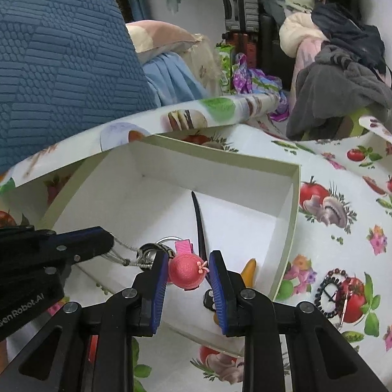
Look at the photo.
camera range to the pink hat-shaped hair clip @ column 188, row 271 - 0.114m
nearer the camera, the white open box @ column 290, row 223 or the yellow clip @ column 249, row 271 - The white open box
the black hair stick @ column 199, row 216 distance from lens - 0.273m
